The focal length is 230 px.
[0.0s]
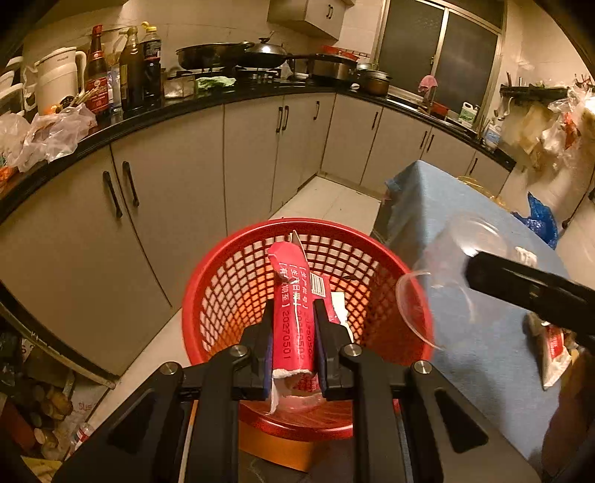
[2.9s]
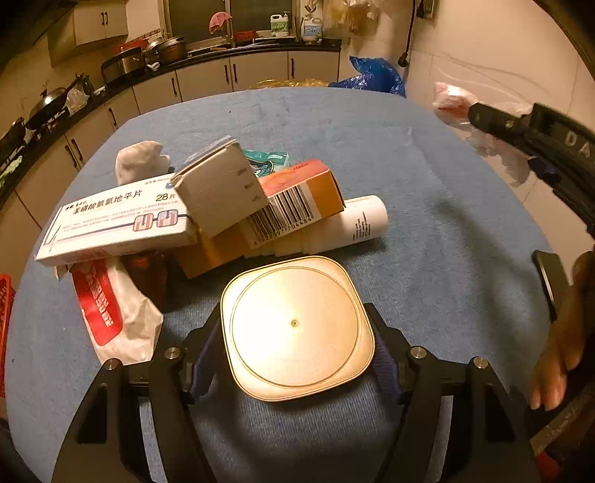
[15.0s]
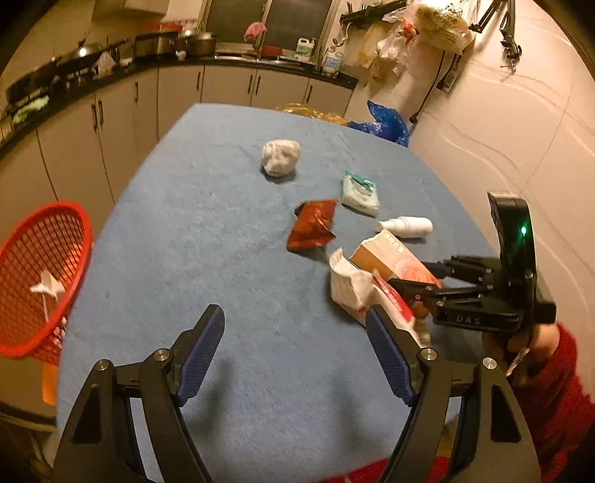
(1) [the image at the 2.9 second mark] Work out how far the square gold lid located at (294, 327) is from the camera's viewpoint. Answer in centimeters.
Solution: 8.7 centimetres
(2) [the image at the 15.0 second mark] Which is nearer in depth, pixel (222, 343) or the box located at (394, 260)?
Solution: pixel (222, 343)
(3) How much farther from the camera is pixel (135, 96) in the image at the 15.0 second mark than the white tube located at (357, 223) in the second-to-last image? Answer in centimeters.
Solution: 73.4 centimetres
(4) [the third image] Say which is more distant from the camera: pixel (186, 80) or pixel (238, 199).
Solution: pixel (186, 80)
